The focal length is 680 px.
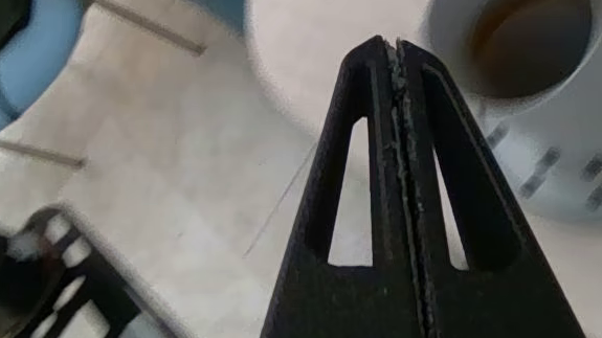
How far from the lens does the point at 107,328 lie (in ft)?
2.365

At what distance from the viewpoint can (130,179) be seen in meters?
1.824

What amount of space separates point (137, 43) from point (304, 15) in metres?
1.495

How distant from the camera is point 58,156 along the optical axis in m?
1.909

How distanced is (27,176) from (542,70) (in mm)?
2093

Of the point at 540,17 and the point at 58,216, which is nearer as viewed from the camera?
the point at 540,17

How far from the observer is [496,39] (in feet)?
0.990

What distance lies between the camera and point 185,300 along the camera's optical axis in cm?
159.9

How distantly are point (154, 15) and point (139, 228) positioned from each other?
62.1 centimetres

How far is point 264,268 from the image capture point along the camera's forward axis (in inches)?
58.30

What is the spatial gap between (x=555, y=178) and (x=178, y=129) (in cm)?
148.1

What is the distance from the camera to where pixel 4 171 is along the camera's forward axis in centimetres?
225.7

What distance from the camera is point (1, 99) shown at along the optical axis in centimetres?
152.8

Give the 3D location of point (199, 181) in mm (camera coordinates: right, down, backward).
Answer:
(-246, 26, -1657)

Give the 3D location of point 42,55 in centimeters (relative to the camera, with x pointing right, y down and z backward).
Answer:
(-56.3, -24.8, -146.9)

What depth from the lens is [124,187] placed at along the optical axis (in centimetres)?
183.1

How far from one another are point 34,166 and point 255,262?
100.4 cm

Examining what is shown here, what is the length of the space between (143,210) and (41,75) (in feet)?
1.461

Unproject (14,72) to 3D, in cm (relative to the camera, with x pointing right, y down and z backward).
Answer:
(-63.3, -21.5, -149.5)
